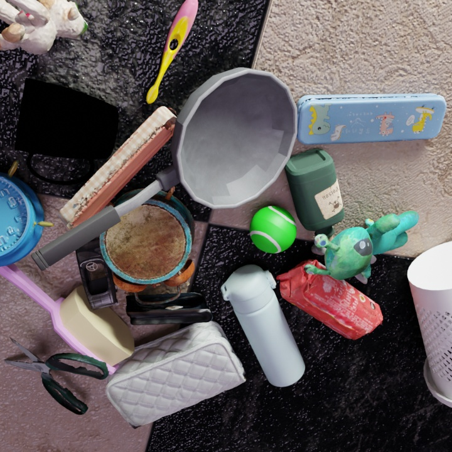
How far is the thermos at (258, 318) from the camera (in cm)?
87.1
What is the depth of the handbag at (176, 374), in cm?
87.4
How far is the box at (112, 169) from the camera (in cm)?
69.5
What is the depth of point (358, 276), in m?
0.849
